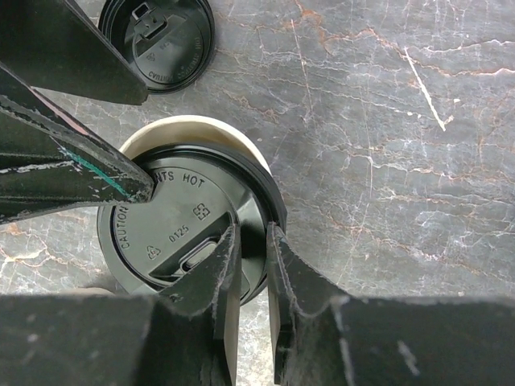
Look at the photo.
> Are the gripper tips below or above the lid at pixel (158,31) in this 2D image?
In the 2D image, the gripper tips are below the lid at pixel (158,31).
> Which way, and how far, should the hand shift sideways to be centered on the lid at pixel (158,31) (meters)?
Probably 0.078 meters to the left.
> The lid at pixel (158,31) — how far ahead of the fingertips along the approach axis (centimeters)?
19.4 centimeters forward.
